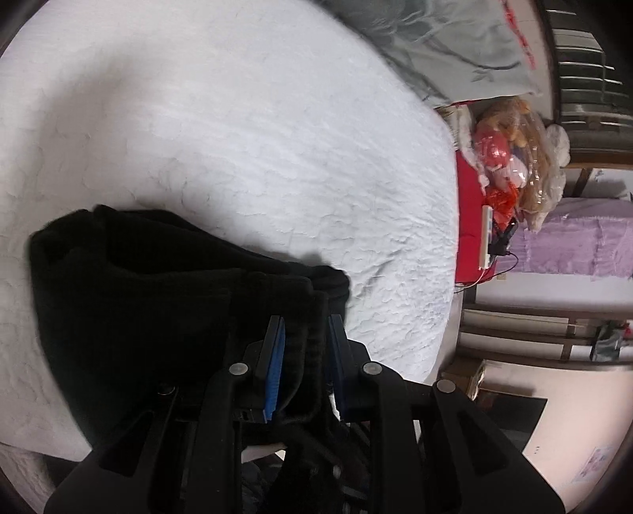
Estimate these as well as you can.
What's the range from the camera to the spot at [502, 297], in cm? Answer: 173.9 centimeters.
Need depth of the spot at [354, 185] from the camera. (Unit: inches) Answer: 8.7 inches.
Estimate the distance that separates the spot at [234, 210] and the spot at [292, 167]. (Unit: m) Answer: 0.057 meters.
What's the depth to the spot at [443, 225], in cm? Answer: 38.0 centimeters.
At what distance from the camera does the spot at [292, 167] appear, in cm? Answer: 17.3 centimeters.
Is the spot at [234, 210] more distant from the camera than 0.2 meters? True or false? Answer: False.
